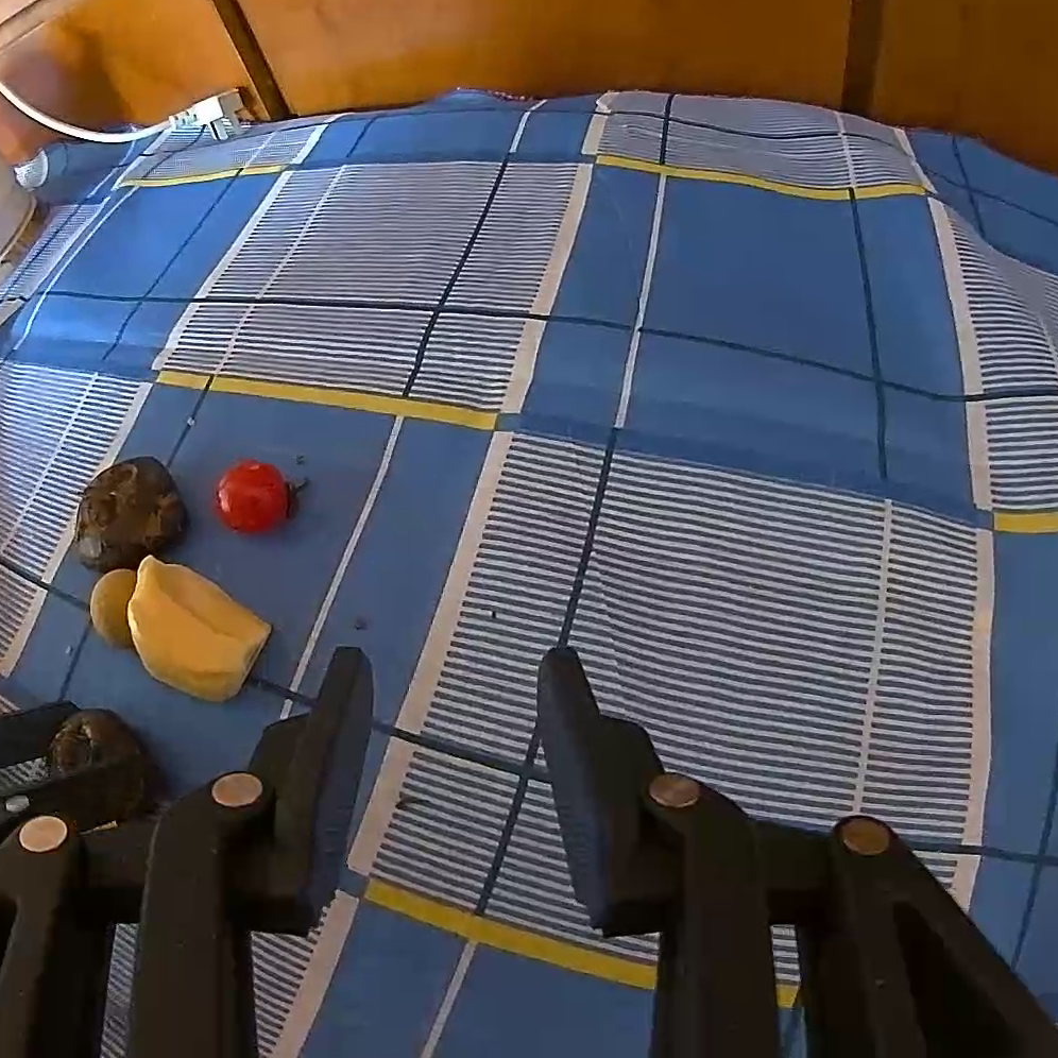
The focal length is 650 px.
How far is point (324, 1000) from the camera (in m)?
0.144
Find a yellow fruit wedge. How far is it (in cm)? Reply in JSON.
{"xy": [199, 638], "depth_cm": 18.9}
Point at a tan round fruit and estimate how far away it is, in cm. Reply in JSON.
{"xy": [116, 585], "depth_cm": 20.7}
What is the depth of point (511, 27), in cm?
31.1
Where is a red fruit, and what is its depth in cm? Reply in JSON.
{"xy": [252, 494], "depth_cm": 21.5}
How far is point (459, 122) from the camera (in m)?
0.326
